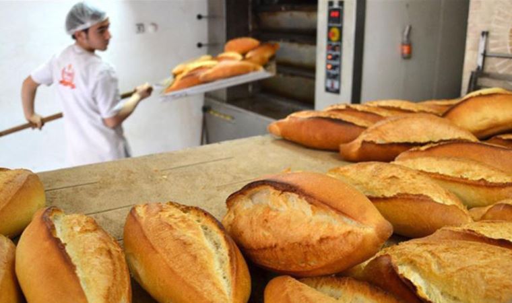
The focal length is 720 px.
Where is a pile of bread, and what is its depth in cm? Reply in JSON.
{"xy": [223, 64], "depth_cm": 337.6}
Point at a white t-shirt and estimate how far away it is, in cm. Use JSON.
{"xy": [85, 104], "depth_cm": 330.4}
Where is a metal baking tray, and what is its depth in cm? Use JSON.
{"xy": [218, 84], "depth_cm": 334.7}
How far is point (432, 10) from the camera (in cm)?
310.9
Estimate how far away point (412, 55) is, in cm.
313.5
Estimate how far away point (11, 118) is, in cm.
377.9
